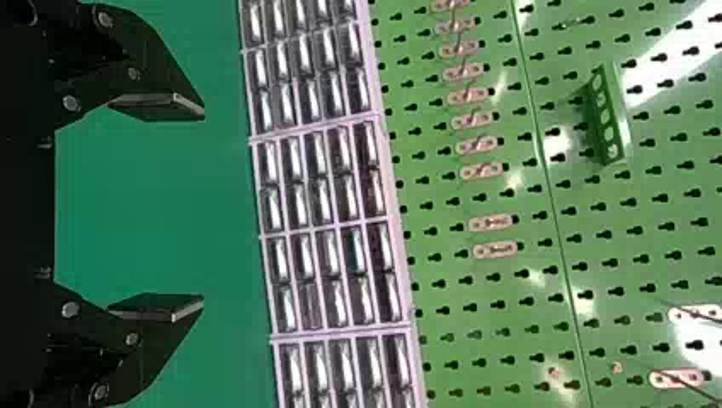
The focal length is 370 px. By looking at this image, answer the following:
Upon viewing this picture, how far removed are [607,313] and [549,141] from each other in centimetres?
32.0

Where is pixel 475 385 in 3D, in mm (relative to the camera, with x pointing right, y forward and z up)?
(205, 664, -324)

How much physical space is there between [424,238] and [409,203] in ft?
0.246

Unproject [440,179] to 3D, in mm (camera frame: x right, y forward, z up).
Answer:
(149, 709, 54)

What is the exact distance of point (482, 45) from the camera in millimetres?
719

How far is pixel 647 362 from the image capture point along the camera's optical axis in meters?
0.614

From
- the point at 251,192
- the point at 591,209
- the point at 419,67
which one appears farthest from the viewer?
the point at 419,67

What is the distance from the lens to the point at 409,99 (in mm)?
735

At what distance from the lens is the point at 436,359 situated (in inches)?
26.84

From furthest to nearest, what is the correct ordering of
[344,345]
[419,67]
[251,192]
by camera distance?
[419,67]
[251,192]
[344,345]

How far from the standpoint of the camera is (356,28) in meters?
0.581

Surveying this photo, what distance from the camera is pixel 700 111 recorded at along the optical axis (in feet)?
2.069

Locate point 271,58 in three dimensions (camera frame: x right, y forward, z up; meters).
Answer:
(-0.155, 0.622, 0.253)

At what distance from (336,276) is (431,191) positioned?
10.25 inches

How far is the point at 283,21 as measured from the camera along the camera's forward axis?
62.4cm

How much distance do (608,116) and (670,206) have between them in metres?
0.193

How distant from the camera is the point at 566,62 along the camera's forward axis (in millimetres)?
681

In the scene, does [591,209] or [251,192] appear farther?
[591,209]

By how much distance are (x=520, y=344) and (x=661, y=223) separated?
1.053ft

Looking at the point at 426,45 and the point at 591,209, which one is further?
the point at 426,45

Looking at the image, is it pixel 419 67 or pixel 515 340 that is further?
pixel 419 67

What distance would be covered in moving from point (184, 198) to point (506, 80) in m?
0.600

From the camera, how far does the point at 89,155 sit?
0.335 m
